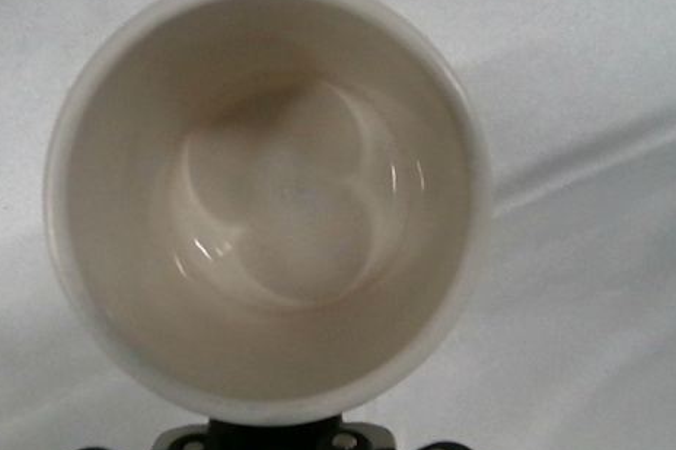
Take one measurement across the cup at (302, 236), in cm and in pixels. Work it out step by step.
Real span ~ 10.3 cm
Edges: (123, 28), (414, 367)
Span in pixels = sqrt((414 - 123)**2 + (367 - 28)**2) = 447 px
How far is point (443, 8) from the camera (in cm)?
29.3
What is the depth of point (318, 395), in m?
0.130
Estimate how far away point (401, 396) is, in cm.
29.3
